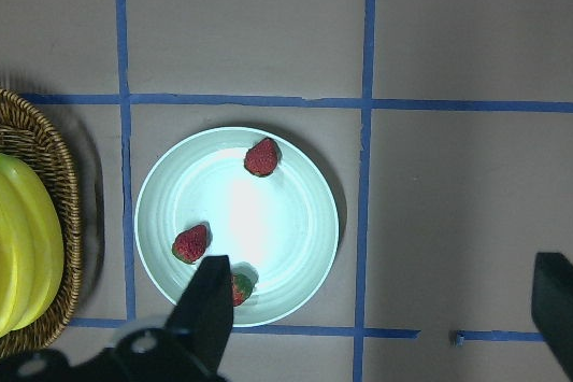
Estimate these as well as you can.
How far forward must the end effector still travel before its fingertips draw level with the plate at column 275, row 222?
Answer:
0.324 m.
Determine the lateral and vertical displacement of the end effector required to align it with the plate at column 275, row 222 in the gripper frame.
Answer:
Go 0.088 m to the left and 0.104 m down.
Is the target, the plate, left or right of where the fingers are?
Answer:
Confirmed: left.
